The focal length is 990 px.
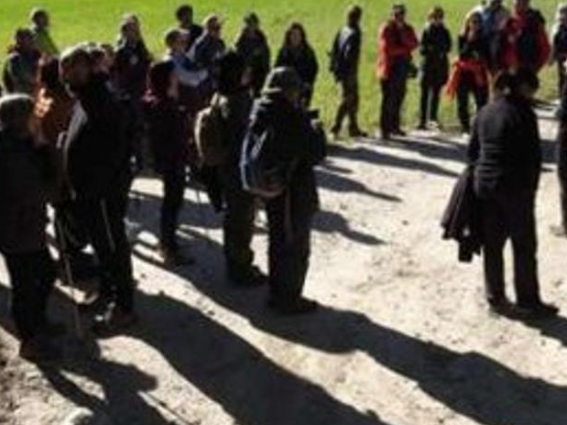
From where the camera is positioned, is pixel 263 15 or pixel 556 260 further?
pixel 263 15

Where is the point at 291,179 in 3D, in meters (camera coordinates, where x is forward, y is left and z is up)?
(8.53, -0.07, 0.29)

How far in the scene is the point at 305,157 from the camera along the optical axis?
333 inches

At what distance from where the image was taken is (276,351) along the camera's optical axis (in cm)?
819

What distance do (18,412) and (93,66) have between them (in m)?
2.88

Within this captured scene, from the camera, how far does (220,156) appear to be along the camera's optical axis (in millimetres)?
9256

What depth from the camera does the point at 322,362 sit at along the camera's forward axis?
8003mm

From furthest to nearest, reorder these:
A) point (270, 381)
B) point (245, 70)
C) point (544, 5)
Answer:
point (544, 5)
point (245, 70)
point (270, 381)

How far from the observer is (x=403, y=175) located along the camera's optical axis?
14080mm

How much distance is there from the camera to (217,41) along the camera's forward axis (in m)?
14.1

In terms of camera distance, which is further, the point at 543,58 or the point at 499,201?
the point at 543,58

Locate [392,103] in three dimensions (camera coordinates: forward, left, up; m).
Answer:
(16.29, -1.78, 1.78)

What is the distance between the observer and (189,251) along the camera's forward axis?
35.1ft

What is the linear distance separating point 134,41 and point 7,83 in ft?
5.81

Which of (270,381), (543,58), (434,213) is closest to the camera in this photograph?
(270,381)

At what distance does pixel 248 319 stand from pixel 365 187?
4940mm

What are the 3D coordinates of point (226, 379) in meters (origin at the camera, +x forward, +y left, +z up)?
(7.77, 0.45, -1.31)

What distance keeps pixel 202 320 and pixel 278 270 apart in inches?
32.0

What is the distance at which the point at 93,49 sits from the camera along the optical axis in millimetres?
8519

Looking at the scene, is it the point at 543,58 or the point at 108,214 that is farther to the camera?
the point at 543,58

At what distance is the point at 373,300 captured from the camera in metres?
9.30

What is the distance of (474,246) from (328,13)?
41.0m

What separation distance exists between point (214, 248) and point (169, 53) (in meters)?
3.28
